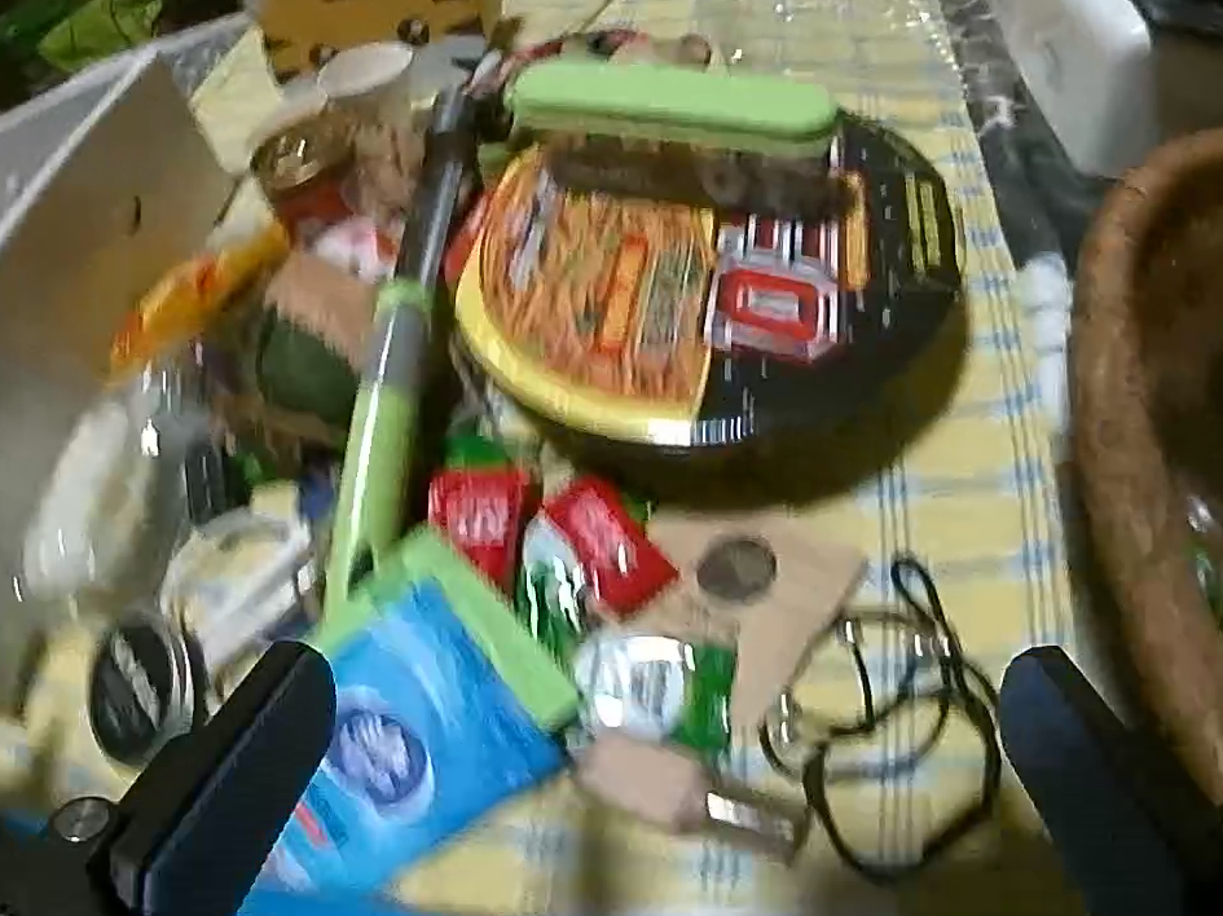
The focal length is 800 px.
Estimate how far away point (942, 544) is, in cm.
22.9
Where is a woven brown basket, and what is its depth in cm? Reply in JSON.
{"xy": [1147, 542], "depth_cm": 15.0}
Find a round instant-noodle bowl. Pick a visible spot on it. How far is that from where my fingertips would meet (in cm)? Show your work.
Where the fingertips would meet: pixel (670, 642), depth ≈ 12.9 cm
Round instant-noodle bowl: pixel (621, 320), depth ≈ 23.7 cm
Ahead = object depth - fingertip depth = 23.7 - 12.9 = 10.8 cm
Right of the fingertips ≈ -1.4 cm
Down from the fingertips ≈ -6.7 cm
Total distance = √(ahead² + right² + down²) = √(10.8² + (-1.4)² + (-6.7)²) = 12.8 cm
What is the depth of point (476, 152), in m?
0.283
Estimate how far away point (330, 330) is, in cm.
26.1
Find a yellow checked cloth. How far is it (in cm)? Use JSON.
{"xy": [837, 4], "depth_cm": 42.2}
